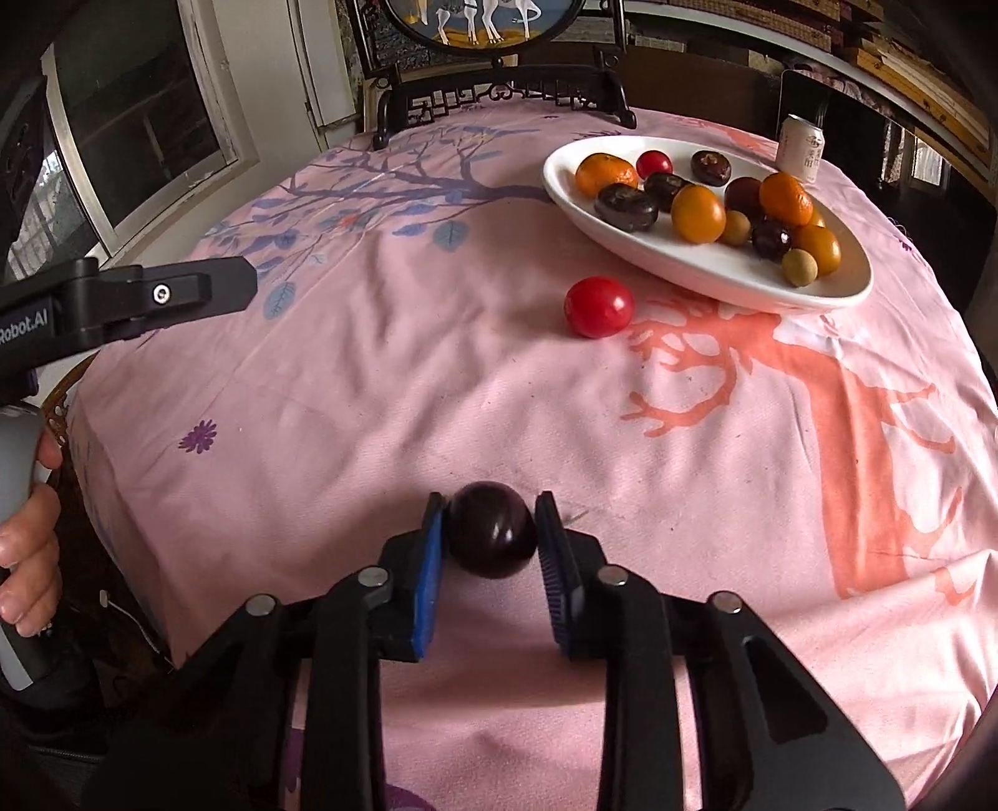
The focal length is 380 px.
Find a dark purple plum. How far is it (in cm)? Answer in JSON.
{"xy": [491, 531], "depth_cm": 10.5}
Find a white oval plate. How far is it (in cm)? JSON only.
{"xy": [705, 272], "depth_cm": 14.8}
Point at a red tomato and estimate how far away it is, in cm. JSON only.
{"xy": [597, 307], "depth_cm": 15.9}
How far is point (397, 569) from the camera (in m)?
0.084
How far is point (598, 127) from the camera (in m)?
0.405
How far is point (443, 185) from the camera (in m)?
0.304
